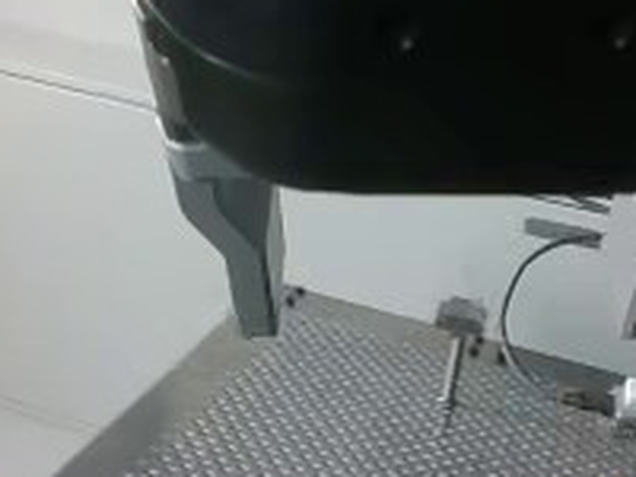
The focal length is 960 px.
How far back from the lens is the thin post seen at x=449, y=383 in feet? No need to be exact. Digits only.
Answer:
3
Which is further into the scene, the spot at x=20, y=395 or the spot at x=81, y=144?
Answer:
spot at x=20, y=395
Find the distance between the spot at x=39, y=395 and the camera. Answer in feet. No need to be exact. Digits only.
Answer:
6
